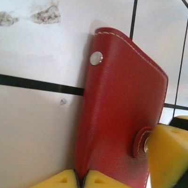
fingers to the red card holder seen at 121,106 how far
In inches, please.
around 1.7 in
